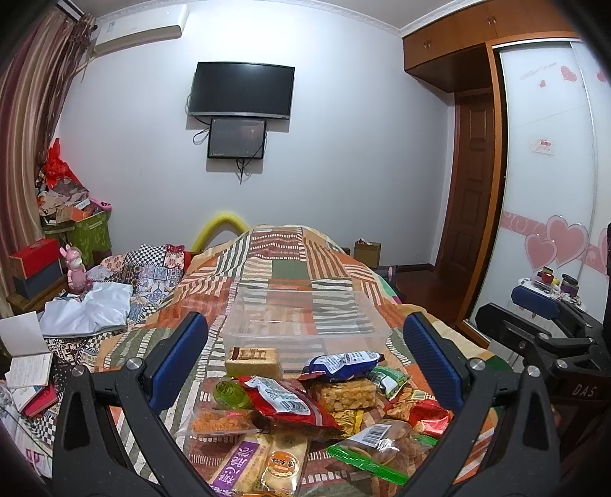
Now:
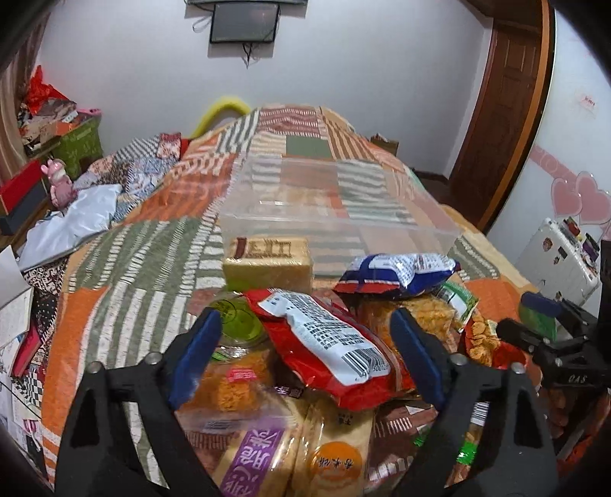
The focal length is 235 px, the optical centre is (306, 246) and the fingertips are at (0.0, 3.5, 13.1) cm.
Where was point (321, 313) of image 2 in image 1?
[277, 386]
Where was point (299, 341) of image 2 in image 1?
[261, 397]
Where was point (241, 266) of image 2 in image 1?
[235, 364]
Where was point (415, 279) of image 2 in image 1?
[343, 368]
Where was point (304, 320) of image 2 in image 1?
[265, 388]
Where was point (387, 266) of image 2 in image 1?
[321, 362]
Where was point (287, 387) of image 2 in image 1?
[261, 428]
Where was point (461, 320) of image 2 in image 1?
[390, 392]
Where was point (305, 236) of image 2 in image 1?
[277, 346]
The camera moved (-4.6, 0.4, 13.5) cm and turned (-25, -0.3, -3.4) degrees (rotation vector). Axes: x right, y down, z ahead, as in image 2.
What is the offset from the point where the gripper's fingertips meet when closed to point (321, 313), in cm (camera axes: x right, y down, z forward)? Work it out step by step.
Match in image 1: (277, 386)
Lens distortion: too large to triangulate
Depth by eye ≈ 13.4 cm
Right of the camera = (x - centre x) * depth / focal length = (321 - 306) * 13.4 / 235 = 0.9 cm
Down from the camera = (y - centre y) * depth / focal length = (313 - 246) * 13.4 / 235 = 3.8 cm
Offset = (right, down, depth) - fingertips = (0.9, 3.8, 13.4) - (0.0, 3.5, 13.1) = (0.9, 0.3, 0.3) cm
Would closing now pinch that exact spot? yes
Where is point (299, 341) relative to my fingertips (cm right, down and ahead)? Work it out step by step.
Match in image 1: (261, 397)
Lens distortion: too large to triangulate
Depth by eye ≈ 11.2 cm
Right of the camera ≈ -0.4 cm
Down from the camera ≈ 4.8 cm
Offset = (right, down, depth) - fingertips = (-0.4, 4.8, 11.2) - (0.0, 3.5, 13.1) = (-0.4, 1.3, -1.9) cm
Would closing now pinch that exact spot? yes
